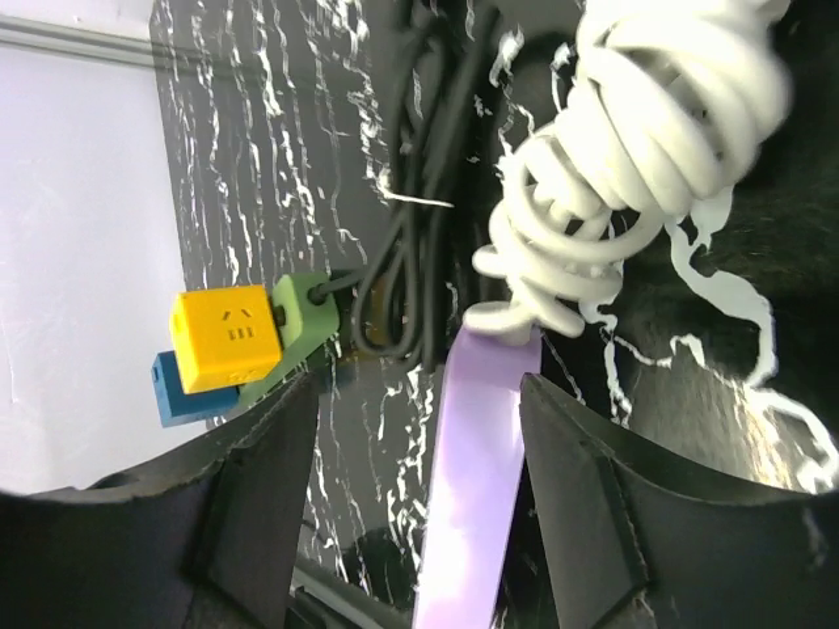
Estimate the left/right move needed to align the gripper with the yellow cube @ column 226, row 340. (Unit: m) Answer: Around 0.133m to the left.
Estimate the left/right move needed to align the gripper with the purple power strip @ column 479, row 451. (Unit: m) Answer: Around 0.021m to the right.
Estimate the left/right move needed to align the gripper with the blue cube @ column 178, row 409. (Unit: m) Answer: Around 0.209m to the left.
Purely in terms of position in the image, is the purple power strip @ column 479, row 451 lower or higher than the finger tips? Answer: The purple power strip @ column 479, row 451 is lower in the image.
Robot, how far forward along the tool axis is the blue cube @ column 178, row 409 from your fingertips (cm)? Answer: Something like 14.4cm.
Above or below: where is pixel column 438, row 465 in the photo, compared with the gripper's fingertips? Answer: Pixel column 438, row 465 appears below the gripper's fingertips in the photo.
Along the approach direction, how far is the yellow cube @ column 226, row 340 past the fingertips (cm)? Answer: About 13.4cm along the axis.
